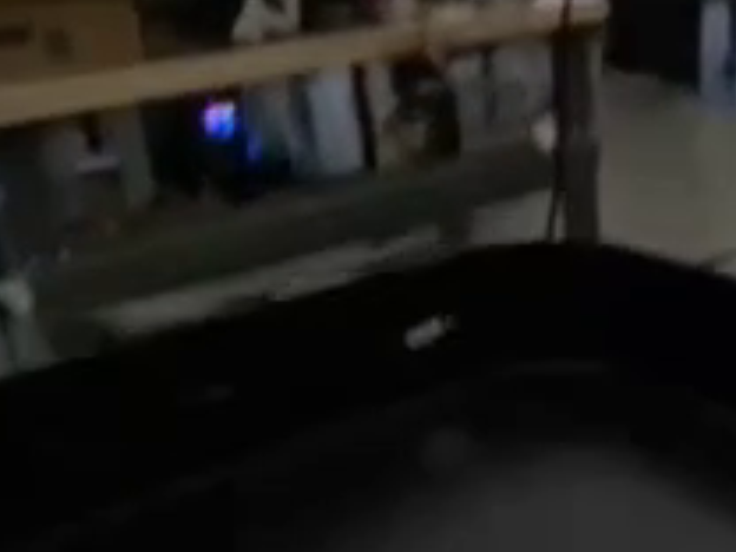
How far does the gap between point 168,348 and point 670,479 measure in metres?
0.12

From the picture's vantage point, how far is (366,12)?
7.757 feet

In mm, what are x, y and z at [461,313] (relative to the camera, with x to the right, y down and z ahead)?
(26, 10, 314)

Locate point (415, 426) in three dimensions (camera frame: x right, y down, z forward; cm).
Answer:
(1.3, 3.8, 29.9)

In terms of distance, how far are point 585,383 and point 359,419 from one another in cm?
6.0

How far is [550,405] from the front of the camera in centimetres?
29.9

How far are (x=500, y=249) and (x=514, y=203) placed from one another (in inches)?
92.80

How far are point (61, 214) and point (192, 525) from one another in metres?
1.98

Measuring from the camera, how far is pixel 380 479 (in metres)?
0.28

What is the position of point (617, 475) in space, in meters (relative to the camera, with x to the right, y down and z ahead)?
(0.057, 0.046, 0.261)

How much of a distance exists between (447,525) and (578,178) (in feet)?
7.59

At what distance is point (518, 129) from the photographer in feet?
8.48

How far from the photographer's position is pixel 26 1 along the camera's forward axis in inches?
79.80

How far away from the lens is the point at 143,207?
2421 mm

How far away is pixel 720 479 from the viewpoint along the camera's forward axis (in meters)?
0.25

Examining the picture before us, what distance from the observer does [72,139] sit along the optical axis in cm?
217.6

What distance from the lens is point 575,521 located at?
246 millimetres
